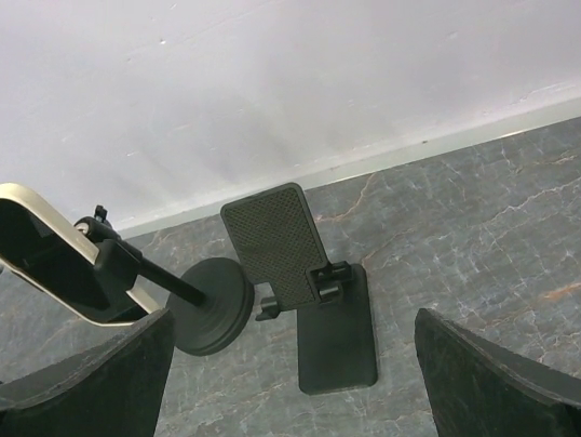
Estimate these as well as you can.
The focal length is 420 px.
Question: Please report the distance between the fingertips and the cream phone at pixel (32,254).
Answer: 231 mm.

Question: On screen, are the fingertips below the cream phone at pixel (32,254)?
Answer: Yes.

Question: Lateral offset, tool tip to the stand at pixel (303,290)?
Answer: 6 mm to the right.

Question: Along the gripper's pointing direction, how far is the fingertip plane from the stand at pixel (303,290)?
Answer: 113 mm.

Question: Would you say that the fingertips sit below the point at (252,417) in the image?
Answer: No.

